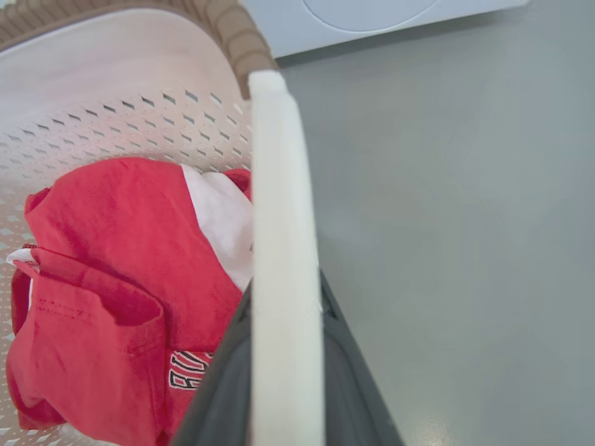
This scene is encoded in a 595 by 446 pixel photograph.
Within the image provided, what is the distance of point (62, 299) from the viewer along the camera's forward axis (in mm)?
166

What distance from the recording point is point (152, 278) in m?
0.17

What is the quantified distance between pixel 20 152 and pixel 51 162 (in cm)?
1.7

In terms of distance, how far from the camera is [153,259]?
0.564 ft

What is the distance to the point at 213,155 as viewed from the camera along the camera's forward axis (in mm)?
182

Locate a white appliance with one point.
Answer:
[380, 16]

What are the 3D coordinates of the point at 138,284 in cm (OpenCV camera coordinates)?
(-9.3, 3.6, 17.3)

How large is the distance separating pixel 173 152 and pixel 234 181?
4.3 centimetres

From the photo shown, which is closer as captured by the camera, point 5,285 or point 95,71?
point 95,71

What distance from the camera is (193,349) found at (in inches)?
6.58

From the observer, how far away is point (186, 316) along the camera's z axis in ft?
0.55

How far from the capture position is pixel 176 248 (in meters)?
0.17

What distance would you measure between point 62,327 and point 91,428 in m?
0.06

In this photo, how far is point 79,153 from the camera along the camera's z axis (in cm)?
19.1

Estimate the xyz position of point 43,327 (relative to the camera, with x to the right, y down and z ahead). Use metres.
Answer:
(-0.150, 0.061, 0.166)

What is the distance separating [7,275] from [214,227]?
6.96 inches
